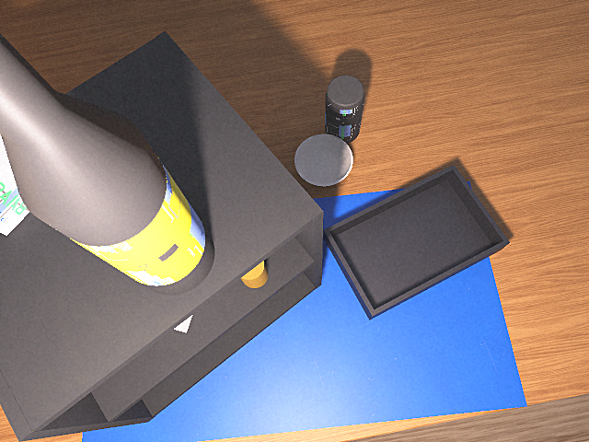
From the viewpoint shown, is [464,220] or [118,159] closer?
[118,159]

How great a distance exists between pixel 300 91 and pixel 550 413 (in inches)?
42.01

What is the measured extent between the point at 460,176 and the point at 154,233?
0.584 metres

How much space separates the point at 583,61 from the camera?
0.874 m

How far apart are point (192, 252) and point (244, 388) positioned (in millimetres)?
394

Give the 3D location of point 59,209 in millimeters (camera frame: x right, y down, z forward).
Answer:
(-124, -6, 248)

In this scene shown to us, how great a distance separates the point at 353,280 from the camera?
711 mm

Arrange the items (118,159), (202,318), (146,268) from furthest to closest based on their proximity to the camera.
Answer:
(202,318)
(146,268)
(118,159)

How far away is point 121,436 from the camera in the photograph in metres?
0.688

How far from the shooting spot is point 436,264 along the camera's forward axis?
75.1 cm

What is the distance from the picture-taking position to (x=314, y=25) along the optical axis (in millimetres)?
934

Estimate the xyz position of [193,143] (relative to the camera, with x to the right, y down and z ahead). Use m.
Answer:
(-0.104, -0.080, 0.487)

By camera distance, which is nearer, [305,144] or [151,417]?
[151,417]

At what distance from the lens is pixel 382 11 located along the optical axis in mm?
937

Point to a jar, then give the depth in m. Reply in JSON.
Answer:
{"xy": [344, 108], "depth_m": 0.733}

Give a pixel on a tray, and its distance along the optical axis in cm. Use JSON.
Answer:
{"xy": [413, 240], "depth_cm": 76.6}

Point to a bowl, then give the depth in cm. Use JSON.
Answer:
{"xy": [323, 159], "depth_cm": 82.5}

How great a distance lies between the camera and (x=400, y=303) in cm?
73.0

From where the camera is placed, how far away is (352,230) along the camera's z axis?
77.8 cm

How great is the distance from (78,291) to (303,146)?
474mm
